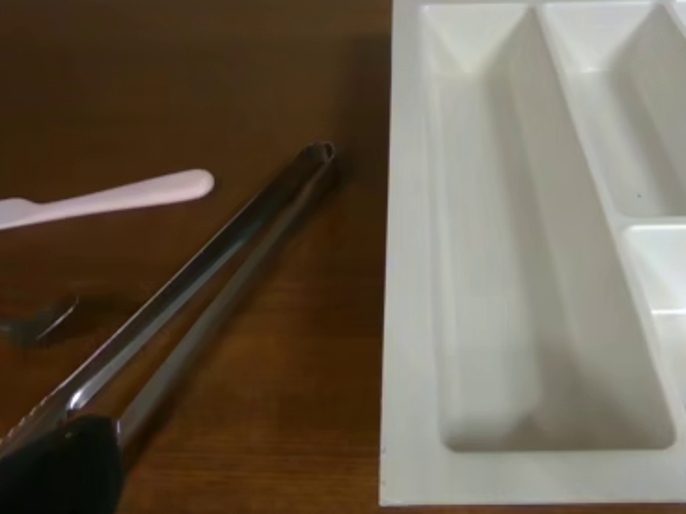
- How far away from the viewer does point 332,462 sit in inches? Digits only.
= 9.3
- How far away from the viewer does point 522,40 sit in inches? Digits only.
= 14.8
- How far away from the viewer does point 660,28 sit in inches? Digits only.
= 14.0
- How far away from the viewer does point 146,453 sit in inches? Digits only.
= 9.7
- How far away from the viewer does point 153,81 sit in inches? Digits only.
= 17.1
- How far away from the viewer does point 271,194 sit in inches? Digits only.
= 13.3
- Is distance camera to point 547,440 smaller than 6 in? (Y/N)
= N
